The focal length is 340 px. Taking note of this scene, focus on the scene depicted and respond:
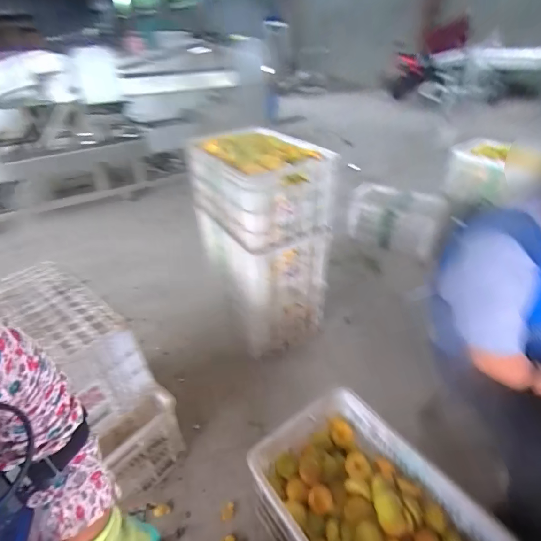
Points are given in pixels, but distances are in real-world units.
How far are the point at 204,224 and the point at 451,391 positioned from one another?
1088mm

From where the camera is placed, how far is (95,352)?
32.11 inches

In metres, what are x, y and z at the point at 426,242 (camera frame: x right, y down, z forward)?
(1.009, -0.181, 2.172)

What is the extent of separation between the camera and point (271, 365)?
1369mm

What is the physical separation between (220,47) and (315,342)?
228.3cm

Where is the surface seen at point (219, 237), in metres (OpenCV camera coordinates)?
(-0.218, -0.140, 1.436)

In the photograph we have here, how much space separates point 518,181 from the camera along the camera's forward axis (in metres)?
1.887

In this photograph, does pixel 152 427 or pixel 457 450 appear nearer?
pixel 152 427

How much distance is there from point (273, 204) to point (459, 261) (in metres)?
0.553

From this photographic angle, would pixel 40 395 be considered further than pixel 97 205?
No

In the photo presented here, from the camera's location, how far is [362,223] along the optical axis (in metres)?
2.170

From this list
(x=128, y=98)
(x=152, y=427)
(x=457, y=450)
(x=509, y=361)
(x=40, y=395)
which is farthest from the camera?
(x=128, y=98)

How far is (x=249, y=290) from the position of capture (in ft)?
4.676

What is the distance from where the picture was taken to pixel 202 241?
154.5cm

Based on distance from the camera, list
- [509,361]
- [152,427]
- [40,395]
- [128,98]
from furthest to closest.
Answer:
1. [128,98]
2. [152,427]
3. [509,361]
4. [40,395]

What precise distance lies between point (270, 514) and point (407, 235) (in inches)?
69.60

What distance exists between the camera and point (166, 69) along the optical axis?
2143 mm

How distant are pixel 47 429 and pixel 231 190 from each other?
83.9 cm

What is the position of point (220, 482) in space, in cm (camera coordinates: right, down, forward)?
(-15.2, 65.0, 102.6)

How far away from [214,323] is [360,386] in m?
0.668

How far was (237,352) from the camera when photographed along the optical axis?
1.411 meters

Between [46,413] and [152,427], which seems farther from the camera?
[152,427]

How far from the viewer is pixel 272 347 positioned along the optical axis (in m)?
1.386
